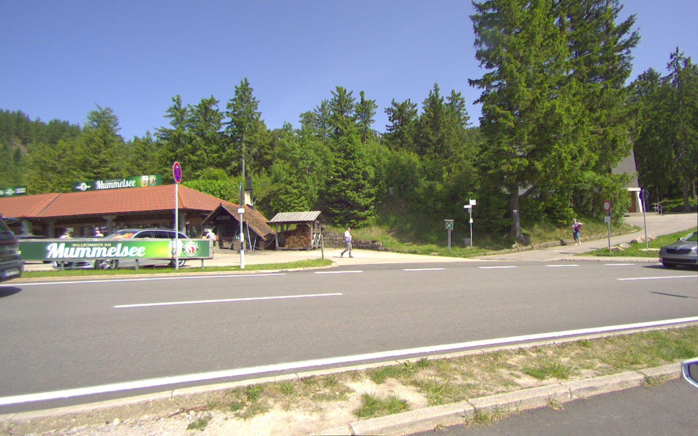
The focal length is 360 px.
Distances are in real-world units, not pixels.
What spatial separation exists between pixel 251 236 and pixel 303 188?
6.06m

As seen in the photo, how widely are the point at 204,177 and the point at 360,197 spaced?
23.0m

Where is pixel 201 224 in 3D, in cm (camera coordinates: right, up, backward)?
(-1253, -33, -2997)

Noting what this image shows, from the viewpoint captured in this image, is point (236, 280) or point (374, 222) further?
point (374, 222)

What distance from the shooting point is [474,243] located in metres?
23.7

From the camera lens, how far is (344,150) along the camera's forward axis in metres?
31.0

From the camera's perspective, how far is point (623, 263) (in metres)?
13.5

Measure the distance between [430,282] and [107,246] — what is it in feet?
29.3

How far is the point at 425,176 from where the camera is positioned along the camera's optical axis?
110 ft

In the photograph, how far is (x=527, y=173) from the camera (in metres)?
21.9

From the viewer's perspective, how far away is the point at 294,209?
28.5 meters

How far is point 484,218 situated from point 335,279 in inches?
717

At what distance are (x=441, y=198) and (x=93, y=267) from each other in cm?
2428

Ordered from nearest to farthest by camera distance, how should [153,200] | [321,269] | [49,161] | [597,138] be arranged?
[321,269] < [597,138] < [153,200] < [49,161]

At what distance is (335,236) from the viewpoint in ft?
95.8

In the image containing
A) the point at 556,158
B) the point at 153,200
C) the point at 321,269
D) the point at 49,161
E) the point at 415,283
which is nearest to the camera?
the point at 415,283

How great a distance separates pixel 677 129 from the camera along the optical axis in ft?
166

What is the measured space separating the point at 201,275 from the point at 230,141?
5657cm

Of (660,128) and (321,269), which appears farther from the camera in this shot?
(660,128)

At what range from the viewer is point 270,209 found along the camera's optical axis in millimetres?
34571

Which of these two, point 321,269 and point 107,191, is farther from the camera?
point 107,191

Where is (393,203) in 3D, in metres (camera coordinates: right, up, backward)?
(3.53, 1.41, -30.16)

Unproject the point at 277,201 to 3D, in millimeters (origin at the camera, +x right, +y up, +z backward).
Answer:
(-6771, 1682, -32642)
